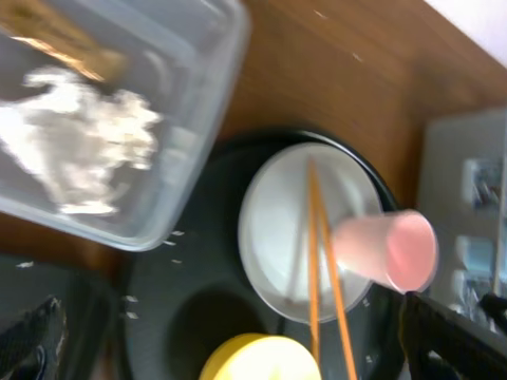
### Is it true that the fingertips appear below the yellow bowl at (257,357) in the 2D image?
No.

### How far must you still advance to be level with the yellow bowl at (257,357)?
13.4 centimetres.

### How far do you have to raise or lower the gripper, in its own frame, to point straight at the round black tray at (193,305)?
Down: 16.5 centimetres.

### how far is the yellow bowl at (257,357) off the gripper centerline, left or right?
Right: 1.9 centimetres.

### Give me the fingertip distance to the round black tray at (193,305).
23.9 centimetres.

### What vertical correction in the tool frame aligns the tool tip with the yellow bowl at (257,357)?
Down: 19.0 centimetres.

